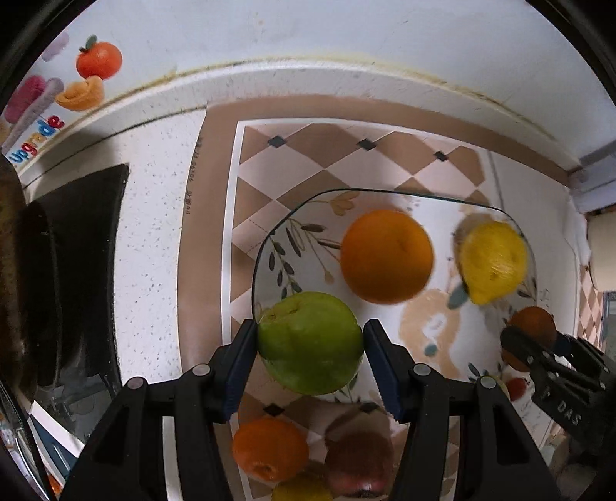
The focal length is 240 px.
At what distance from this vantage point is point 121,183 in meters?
0.187

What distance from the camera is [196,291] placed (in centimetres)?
18.2

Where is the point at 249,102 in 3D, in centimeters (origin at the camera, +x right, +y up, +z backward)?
(-6.2, 16.5, -19.9)

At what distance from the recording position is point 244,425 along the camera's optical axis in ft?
0.492

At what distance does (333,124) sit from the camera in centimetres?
20.0

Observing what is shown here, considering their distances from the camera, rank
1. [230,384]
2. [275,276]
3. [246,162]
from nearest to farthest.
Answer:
[230,384], [275,276], [246,162]

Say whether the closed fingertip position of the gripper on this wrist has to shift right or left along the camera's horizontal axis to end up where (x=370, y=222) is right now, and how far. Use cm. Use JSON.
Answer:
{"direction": "right", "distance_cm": 3.8}

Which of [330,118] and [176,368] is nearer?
[176,368]

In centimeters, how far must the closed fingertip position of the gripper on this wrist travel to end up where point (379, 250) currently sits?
5.8

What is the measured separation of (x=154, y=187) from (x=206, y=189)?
0.063 m

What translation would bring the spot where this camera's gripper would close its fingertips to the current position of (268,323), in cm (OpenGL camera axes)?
(-1.8, 0.7, 2.8)

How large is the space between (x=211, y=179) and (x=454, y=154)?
0.251m

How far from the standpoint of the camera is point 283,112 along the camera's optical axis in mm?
199

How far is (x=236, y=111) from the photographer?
0.199m

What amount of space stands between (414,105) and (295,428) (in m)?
0.337

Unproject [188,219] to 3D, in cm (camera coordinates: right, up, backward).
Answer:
(-10.7, 3.7, -18.7)

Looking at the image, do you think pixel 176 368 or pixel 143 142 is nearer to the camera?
pixel 176 368

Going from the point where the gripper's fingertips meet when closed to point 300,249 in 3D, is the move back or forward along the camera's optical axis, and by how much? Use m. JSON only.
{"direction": "forward", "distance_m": 0.043}

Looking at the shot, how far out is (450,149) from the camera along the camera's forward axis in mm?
202

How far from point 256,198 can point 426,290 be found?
0.532 ft

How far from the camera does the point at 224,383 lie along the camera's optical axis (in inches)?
2.69

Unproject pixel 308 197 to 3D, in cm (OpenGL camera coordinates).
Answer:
(-0.1, 5.4, -19.1)

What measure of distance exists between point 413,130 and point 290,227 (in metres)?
0.170

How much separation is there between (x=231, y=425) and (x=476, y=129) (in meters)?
0.425

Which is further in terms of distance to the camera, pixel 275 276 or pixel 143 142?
pixel 143 142

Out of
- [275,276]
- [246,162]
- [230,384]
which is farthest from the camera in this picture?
[246,162]

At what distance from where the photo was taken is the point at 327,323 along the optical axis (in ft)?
0.326
